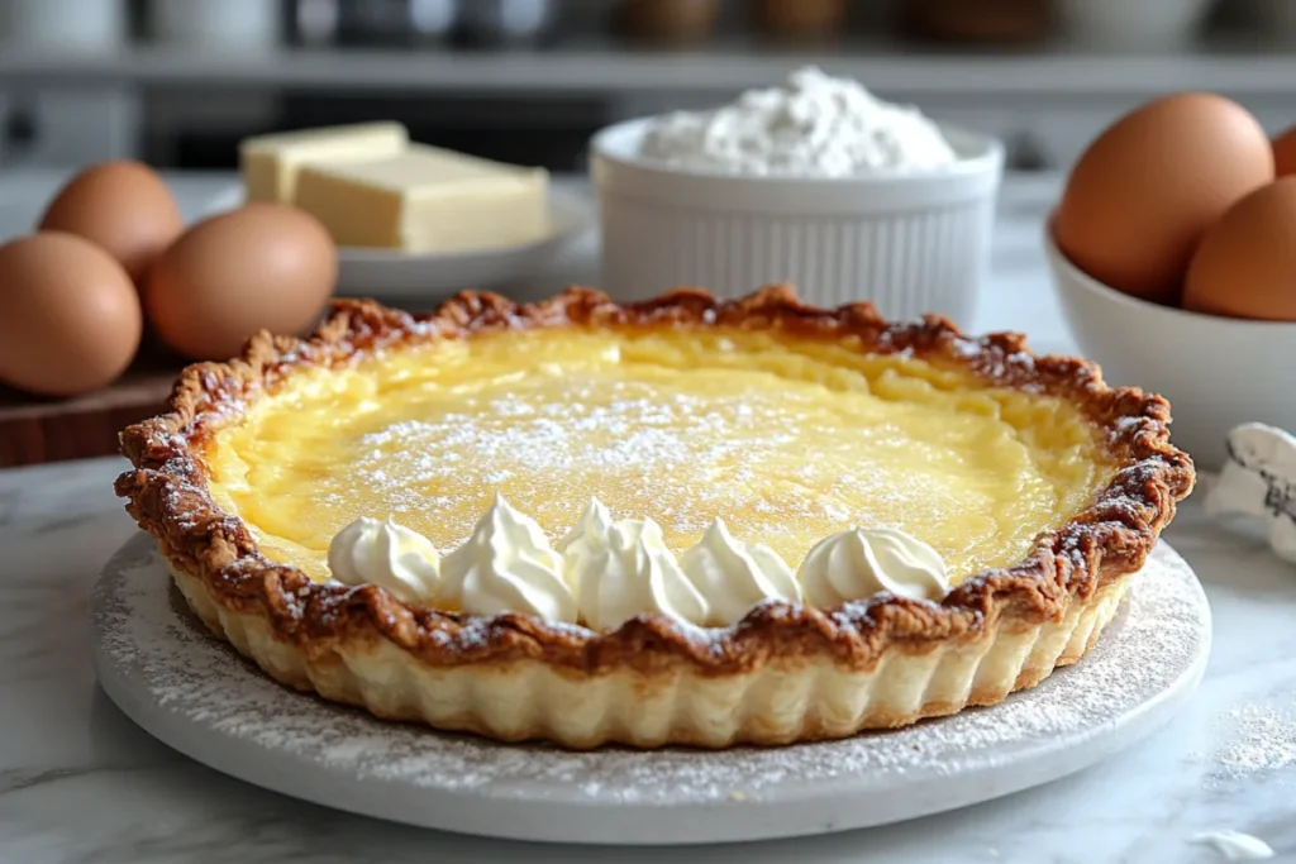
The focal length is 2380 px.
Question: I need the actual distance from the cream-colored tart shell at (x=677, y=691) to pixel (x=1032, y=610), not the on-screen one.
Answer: ~8cm

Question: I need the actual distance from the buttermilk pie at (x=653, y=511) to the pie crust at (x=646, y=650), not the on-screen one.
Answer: ~9cm

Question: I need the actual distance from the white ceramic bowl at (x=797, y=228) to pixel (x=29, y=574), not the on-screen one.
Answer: ~28cm

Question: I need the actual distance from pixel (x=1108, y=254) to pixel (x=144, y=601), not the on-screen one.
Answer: ~30cm

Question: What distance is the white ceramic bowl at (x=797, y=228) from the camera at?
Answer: ~76cm

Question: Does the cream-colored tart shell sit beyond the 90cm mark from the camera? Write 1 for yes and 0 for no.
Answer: 0

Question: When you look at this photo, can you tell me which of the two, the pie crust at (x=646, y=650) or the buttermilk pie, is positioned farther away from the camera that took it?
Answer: The buttermilk pie

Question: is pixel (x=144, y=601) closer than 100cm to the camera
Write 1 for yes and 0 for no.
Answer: 1

